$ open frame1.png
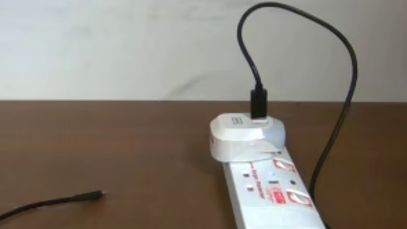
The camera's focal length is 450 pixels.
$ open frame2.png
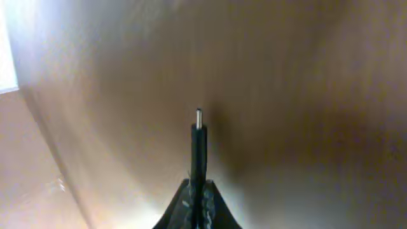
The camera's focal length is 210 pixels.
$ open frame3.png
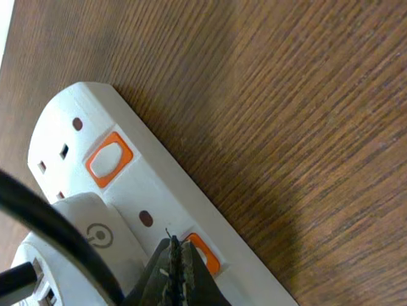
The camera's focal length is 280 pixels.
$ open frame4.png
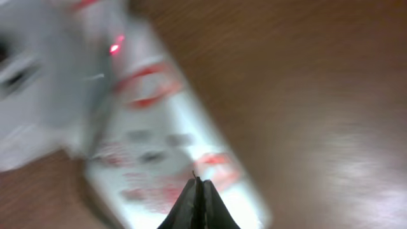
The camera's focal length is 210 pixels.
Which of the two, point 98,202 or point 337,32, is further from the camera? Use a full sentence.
Of point 98,202 and point 337,32, the one farther from the camera is point 98,202.
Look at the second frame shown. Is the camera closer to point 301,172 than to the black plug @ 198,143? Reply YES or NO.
YES
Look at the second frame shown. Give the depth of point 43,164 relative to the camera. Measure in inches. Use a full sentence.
The z-distance from the camera to point 43,164 is 30.1 inches.
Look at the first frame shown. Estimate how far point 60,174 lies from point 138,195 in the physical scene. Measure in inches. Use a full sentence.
Measured point to point, point 138,195 and point 60,174 are 3.5 inches apart.
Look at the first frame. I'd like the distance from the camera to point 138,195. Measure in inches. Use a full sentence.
Point 138,195 has a depth from the camera of 16.3 inches.
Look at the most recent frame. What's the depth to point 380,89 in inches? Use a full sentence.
Relative to the camera, point 380,89 sits at a depth of 4.4 inches.
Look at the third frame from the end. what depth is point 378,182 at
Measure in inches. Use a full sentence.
The distance between the camera and point 378,182 comes out to 2.0 inches.
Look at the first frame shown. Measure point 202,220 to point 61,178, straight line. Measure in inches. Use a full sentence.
Point 61,178 lies at a distance from point 202,220 of about 5.9 inches.
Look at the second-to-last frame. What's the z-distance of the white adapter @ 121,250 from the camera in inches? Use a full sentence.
The estimated depth of the white adapter @ 121,250 from the camera is 3.5 inches.
